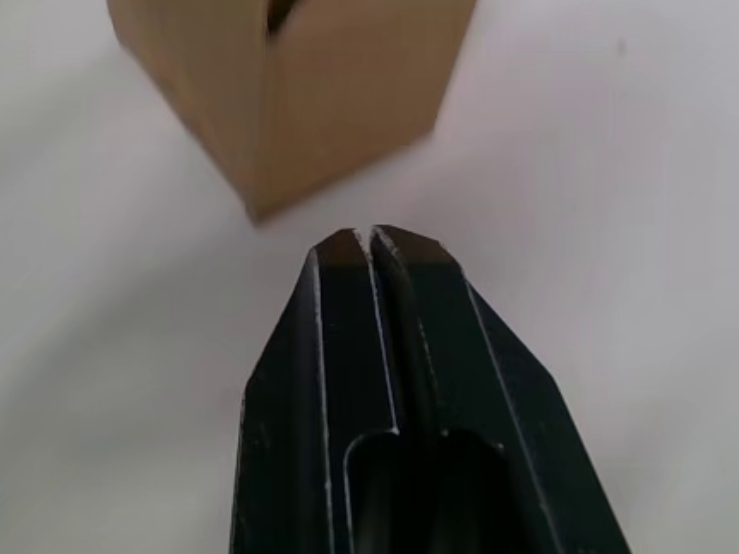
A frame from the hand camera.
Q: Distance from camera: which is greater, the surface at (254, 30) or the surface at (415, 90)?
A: The surface at (415, 90)
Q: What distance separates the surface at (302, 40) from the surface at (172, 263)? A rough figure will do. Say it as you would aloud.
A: Sixty-seven millimetres
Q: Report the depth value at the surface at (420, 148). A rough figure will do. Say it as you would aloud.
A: One hundred ninety-seven millimetres
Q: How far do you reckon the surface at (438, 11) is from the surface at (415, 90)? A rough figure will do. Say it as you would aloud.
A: Twenty-three millimetres
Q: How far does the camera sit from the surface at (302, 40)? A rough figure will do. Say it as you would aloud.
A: One hundred twenty-nine millimetres
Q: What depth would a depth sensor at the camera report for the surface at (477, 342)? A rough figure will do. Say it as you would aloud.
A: Seventy millimetres
